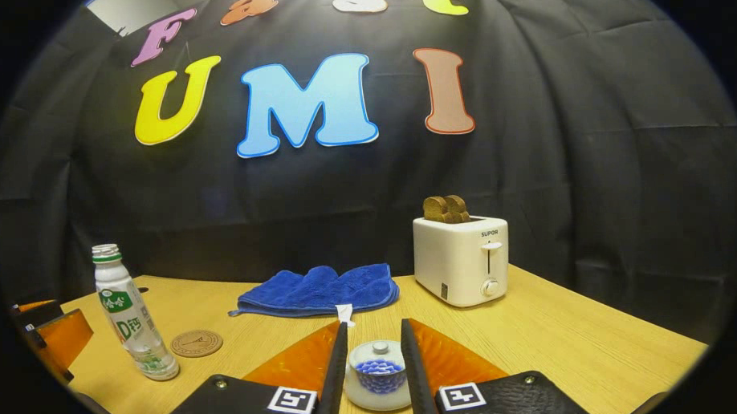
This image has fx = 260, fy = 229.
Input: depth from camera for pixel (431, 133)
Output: 61.9 centimeters
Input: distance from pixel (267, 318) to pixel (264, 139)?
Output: 45.3 centimeters
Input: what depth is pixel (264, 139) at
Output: 56.2 centimeters
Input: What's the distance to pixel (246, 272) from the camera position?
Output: 57.9 centimeters
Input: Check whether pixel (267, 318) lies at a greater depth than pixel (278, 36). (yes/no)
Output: no
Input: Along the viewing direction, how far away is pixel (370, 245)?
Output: 60.6 centimeters
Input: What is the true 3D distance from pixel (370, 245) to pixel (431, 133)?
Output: 35.6 centimeters
